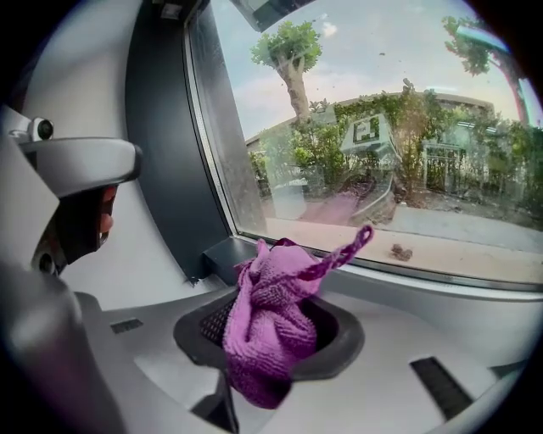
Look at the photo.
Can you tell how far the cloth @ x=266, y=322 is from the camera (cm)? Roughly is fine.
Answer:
6
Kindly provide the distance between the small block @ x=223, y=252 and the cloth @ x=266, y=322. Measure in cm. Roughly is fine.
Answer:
18
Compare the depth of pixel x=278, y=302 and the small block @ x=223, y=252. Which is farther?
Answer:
small block @ x=223, y=252
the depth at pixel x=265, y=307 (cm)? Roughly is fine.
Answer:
7
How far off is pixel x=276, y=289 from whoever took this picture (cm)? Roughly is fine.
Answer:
7
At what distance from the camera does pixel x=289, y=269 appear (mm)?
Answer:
82
